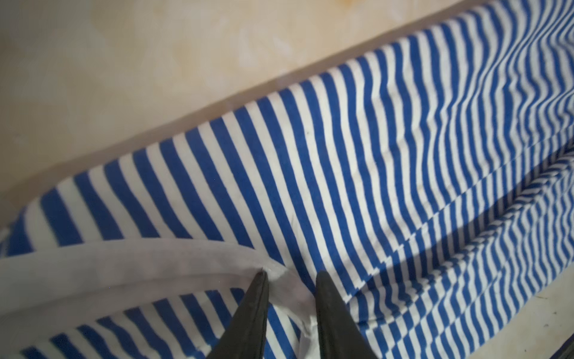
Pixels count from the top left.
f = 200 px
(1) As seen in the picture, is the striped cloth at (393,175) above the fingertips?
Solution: Yes
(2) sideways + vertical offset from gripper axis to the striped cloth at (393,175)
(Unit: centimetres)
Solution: 5.7 centimetres right, 4.0 centimetres up
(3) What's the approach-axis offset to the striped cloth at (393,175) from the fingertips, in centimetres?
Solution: About 3.3 centimetres
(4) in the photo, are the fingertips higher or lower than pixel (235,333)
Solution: Higher
